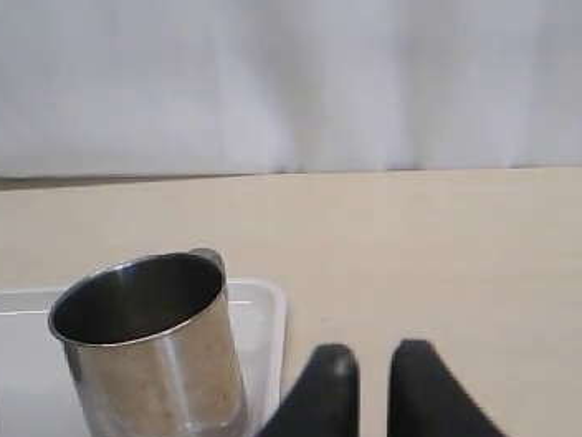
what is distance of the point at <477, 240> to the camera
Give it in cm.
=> 59.1 centimeters
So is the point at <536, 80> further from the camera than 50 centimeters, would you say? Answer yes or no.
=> yes
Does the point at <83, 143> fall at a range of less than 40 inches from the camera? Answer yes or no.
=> yes
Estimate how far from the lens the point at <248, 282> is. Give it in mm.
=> 537 millimeters
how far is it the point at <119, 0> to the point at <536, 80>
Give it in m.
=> 0.339 meters
